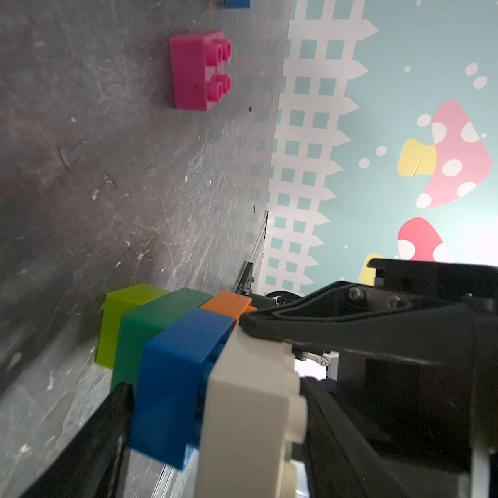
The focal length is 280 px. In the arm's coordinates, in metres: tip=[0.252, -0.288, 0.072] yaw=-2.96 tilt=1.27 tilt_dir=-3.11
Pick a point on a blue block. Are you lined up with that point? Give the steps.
Blue block: pixel (169, 374)
Going straight down, the gripper lands at: (69, 351)
Gap right in the picture ≈ -0.004 m
Gap up in the picture ≈ 0.014 m (as if seen from straight overhead; perspective puts the point's pixel below the landing spot)
Picture right, in the arm's axes = (cos(yaw), sin(yaw)) = (cos(-2.96), sin(-2.96)) = (-0.984, -0.181)
Picture up, in the arm's axes = (-sin(yaw), cos(yaw)) = (0.181, -0.984)
Move = gap right * picture right + gap up * picture up = -0.004 * (-0.984, -0.181) + 0.014 * (0.181, -0.984) = (0.006, -0.013) m
New position = tip + move = (0.252, -0.288) + (0.006, -0.013) = (0.258, -0.301) m
Distance to move = sqrt(0.006^2 + (-0.013)^2) = 0.014 m
Lined up (within 0.02 m)? 0.014 < 0.02, so yes
